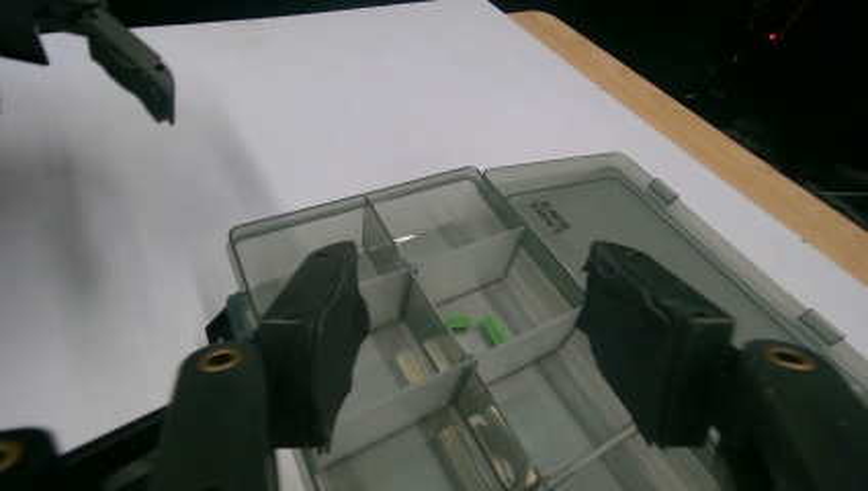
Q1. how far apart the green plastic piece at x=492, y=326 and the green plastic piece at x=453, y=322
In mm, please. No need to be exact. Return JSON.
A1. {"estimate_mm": 20}

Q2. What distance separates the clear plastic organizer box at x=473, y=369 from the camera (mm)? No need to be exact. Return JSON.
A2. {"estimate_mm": 168}

